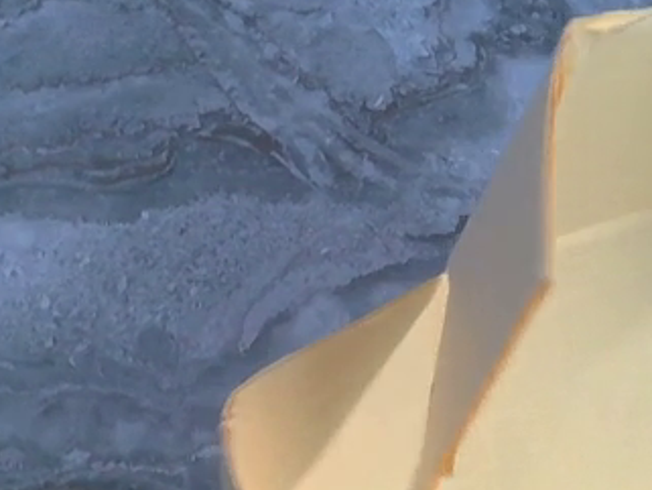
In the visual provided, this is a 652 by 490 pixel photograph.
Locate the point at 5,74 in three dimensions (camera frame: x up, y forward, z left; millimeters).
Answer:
(60, 277, 113)

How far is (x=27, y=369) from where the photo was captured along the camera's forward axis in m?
0.20

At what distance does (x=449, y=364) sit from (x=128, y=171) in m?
0.17

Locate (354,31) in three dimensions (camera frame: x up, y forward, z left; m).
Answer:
(0.094, 0.365, -0.012)

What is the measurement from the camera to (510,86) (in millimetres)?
369

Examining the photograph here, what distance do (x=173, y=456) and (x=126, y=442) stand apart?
0.040 feet

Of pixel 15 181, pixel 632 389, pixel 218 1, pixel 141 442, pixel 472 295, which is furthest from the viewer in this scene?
pixel 218 1

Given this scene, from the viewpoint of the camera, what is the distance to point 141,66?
30.2cm

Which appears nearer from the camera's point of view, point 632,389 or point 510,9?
point 632,389

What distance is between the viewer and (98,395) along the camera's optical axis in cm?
19.9

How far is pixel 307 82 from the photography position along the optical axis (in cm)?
32.6

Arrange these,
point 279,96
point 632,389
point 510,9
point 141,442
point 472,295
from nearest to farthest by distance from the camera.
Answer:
point 472,295 → point 632,389 → point 141,442 → point 279,96 → point 510,9

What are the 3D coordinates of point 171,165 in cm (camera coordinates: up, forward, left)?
(2.6, 26.8, 5.2)

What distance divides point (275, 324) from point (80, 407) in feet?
0.20

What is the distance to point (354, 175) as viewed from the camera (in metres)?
0.29

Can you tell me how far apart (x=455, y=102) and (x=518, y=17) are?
0.10m

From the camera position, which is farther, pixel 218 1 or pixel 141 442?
pixel 218 1

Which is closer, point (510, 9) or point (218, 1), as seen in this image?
point (218, 1)

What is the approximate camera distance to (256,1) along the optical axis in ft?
1.18

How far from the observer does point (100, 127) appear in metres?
0.27

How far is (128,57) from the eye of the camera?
30.4 centimetres

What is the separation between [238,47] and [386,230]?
10.8 cm

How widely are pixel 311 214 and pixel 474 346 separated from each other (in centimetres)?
16.3
